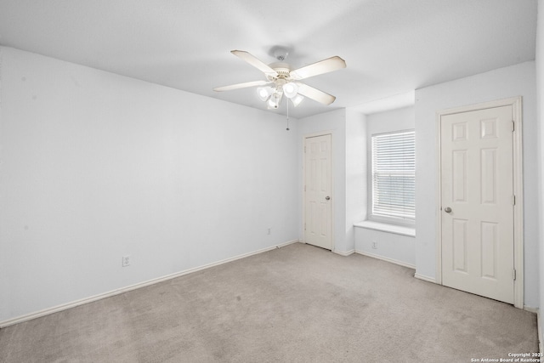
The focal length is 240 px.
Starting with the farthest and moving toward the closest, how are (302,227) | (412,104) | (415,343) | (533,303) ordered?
1. (302,227)
2. (412,104)
3. (533,303)
4. (415,343)

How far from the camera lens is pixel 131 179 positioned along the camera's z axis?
2.92 meters

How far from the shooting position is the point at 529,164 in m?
2.44

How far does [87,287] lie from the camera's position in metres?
2.62

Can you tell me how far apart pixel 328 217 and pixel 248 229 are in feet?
4.82

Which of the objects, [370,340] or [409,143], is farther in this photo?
[409,143]

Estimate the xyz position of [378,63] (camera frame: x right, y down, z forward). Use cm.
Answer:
(111, -123, 254)

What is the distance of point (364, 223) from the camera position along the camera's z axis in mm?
4418

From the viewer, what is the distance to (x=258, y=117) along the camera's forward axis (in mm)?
4277

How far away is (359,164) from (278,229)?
75.6 inches

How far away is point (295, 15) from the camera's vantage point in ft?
5.88

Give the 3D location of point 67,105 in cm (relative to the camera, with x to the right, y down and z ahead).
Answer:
(-211, -78, 252)

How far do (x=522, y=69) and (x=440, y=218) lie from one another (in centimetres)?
175

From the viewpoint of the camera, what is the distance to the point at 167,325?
2.23 m

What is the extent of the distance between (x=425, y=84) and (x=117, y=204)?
4.01 meters

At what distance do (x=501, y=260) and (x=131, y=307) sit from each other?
393 cm

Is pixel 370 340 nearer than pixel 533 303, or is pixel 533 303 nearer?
pixel 370 340

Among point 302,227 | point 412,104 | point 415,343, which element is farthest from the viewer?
point 302,227

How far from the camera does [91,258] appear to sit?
264cm

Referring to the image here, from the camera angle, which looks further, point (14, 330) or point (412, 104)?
point (412, 104)

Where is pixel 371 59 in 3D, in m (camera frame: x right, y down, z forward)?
(0.99, -1.23, 2.45)

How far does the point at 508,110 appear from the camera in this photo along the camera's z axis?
2566mm

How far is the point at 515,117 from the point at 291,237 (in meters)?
3.62
